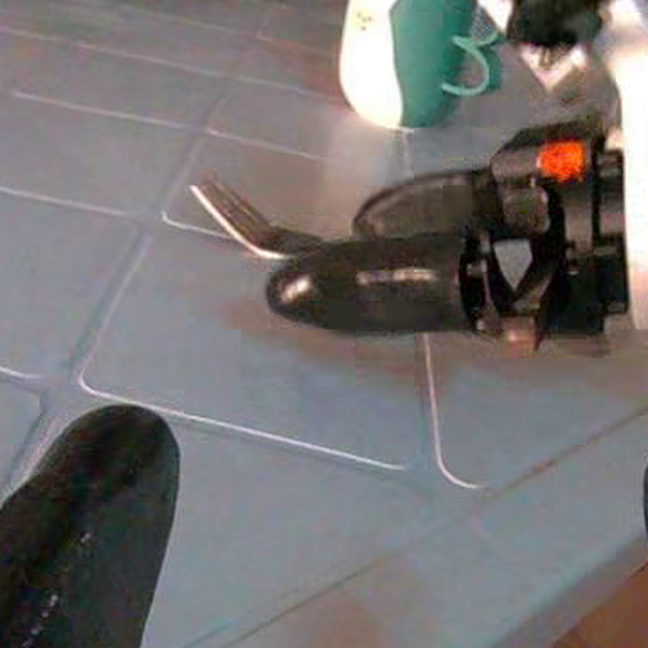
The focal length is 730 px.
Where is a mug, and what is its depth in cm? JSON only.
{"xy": [405, 45], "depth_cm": 38.0}
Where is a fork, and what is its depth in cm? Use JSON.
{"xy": [274, 243], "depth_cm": 27.8}
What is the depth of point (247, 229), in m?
0.284
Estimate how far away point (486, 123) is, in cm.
44.0
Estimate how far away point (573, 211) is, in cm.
19.6
